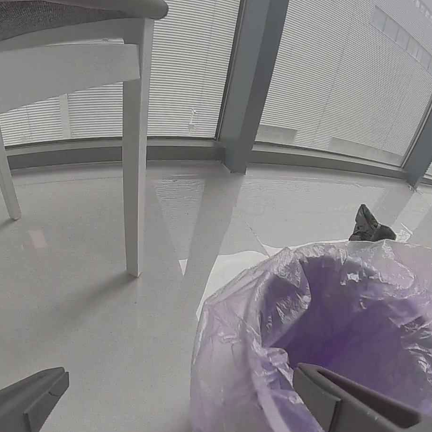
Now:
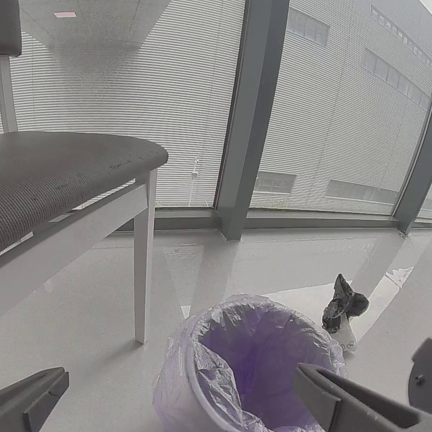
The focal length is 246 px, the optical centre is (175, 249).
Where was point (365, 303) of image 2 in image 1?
[391, 236]
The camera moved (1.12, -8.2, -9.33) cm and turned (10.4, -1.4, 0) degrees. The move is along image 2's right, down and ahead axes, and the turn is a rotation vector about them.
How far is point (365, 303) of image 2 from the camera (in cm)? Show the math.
Same point in image 1: (391, 236)
Lens distortion: too large to triangulate
Depth ≈ 51.7 cm
